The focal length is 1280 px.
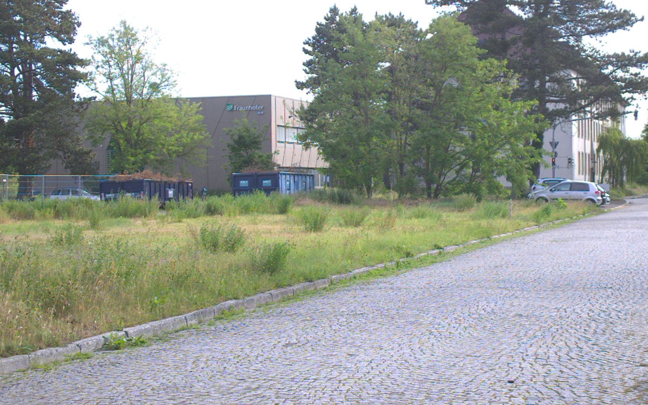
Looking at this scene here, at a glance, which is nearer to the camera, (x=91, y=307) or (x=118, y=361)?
(x=118, y=361)

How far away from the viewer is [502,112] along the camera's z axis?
220ft

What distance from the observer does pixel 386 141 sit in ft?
241

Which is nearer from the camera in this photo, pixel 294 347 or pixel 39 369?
pixel 39 369

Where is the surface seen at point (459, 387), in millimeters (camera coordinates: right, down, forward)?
(1036, 1403, 9808)

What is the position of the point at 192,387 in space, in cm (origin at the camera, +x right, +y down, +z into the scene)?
(-101, 141, 988)

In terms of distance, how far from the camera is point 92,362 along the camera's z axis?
11.7 m

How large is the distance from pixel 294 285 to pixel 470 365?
310 inches

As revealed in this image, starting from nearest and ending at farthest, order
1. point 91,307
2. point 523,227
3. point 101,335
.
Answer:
point 101,335
point 91,307
point 523,227

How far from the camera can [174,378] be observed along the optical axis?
34.2 ft

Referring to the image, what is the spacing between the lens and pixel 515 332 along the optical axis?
43.7 ft

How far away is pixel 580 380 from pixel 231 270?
9154 mm

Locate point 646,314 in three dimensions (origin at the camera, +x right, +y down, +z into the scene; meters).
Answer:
(3.74, 1.29, 14.92)

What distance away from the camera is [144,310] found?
1454 centimetres

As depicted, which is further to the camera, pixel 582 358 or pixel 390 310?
pixel 390 310

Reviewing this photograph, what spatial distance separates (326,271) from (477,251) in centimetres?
980

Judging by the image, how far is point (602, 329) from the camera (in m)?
13.5

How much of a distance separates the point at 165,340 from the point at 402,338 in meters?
2.56

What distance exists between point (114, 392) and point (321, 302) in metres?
7.68

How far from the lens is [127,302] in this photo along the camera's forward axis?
14546 millimetres

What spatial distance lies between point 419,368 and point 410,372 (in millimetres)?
182

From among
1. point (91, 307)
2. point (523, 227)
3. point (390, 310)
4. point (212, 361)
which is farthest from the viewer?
point (523, 227)

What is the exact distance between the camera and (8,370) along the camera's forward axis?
11.1 metres
